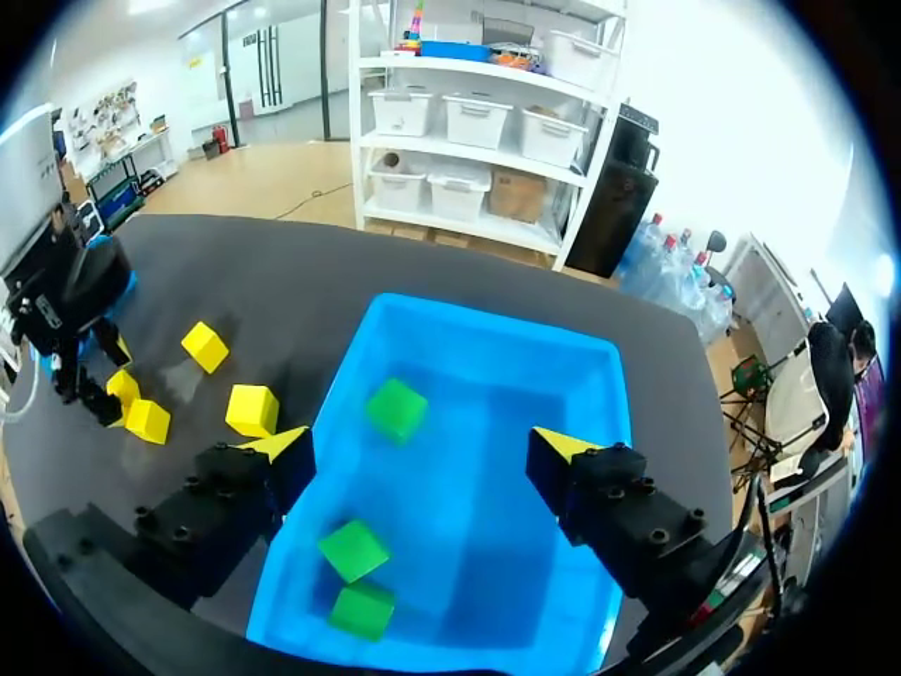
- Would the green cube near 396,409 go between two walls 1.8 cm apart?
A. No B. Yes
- A. No
